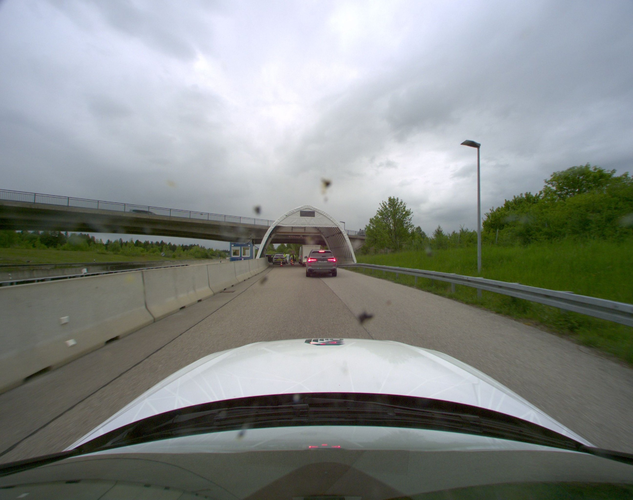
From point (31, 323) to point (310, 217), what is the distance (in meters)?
23.0

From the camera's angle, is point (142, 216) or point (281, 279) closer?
point (281, 279)

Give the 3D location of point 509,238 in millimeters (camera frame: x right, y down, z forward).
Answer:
(12615, -643, 15835)

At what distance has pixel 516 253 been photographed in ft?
34.8

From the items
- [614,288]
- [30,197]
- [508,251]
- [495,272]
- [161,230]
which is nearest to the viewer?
[614,288]

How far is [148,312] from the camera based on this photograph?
208 inches

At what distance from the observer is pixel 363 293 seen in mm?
8529

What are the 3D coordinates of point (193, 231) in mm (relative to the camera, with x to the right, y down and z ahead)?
(-19863, -2616, 36842)

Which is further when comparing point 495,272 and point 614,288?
point 495,272

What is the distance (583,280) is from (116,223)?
4269cm

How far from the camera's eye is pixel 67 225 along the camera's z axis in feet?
106

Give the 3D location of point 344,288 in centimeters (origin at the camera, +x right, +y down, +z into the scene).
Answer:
(96, 162, 975)

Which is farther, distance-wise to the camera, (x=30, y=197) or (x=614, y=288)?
(x=30, y=197)

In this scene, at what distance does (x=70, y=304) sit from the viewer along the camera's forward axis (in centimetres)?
362

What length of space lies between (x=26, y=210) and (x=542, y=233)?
47.7 meters

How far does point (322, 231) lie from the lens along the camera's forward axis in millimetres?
35210

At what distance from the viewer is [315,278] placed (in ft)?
44.9

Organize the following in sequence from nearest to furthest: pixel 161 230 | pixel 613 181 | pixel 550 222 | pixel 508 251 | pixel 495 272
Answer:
1. pixel 495 272
2. pixel 508 251
3. pixel 550 222
4. pixel 613 181
5. pixel 161 230

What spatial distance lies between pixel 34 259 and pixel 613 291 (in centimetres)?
7998

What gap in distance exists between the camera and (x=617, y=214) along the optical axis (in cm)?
1139

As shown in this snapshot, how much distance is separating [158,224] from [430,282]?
3741 cm

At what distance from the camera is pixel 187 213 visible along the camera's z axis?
34791 millimetres

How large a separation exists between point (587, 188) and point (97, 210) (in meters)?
48.8
